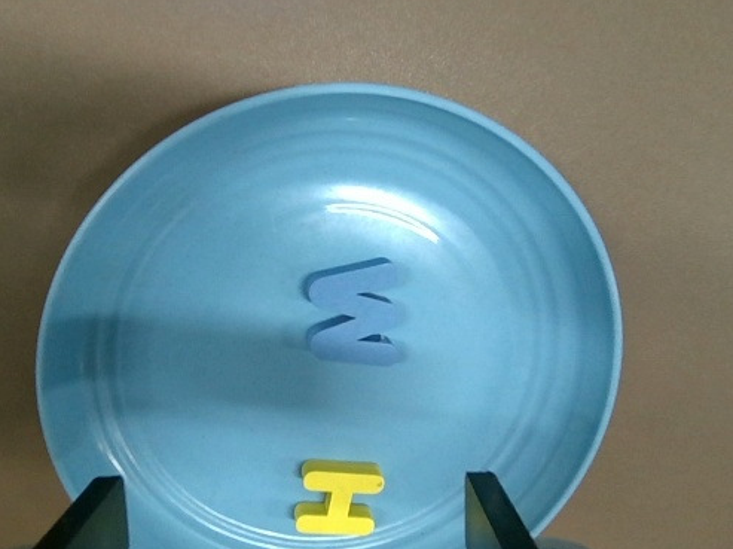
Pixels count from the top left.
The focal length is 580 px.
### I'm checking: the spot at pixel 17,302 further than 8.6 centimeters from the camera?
Yes

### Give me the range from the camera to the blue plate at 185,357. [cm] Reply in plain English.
Measured from the camera, the blue plate at 185,357 is 20.0 centimeters away.

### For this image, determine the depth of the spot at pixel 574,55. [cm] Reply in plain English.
Seen from the camera, the spot at pixel 574,55 lies at a depth of 20.3 centimeters.

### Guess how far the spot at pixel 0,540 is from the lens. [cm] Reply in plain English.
The distance from the camera to the spot at pixel 0,540 is 21.1 centimeters.

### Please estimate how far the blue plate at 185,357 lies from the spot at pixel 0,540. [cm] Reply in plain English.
The distance separating the blue plate at 185,357 and the spot at pixel 0,540 is roughly 10.5 centimeters.

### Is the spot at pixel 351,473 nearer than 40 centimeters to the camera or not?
Yes

